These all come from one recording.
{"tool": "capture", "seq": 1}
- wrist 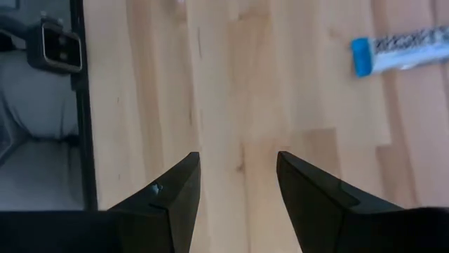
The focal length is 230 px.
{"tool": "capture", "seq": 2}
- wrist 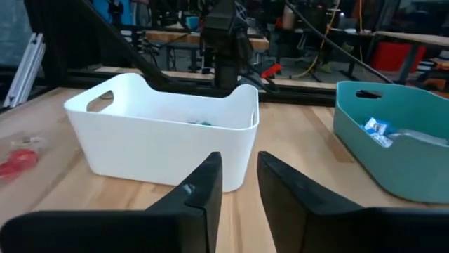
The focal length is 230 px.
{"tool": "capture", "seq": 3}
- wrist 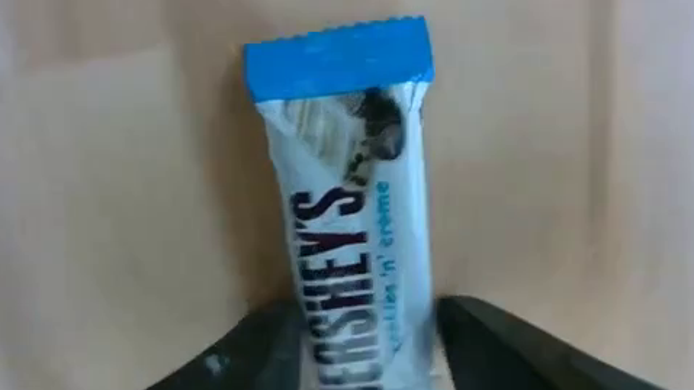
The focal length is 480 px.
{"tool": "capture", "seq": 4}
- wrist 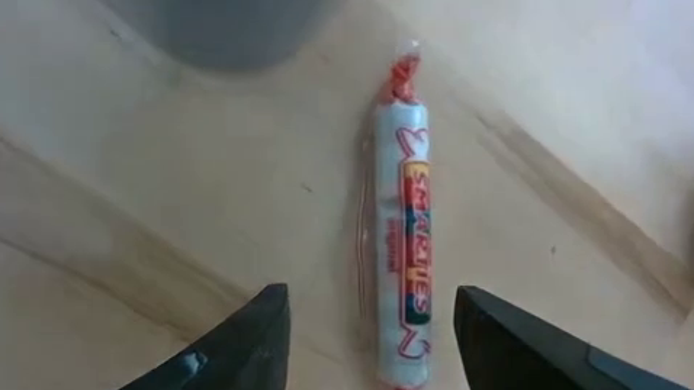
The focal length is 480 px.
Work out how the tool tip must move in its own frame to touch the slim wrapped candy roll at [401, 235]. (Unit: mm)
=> 3 mm to the right, 17 mm up, 5 mm forward
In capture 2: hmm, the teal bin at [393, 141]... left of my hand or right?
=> Right
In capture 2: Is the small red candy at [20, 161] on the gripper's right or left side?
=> Left
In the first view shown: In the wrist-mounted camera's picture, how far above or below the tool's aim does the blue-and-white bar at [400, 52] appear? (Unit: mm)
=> 46 mm up
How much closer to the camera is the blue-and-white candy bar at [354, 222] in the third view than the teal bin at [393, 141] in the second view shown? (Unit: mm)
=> 151 mm
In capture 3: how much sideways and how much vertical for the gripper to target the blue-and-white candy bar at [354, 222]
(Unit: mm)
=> 8 mm to the left, 28 mm up
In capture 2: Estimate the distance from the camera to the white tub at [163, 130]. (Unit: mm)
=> Roughly 207 mm
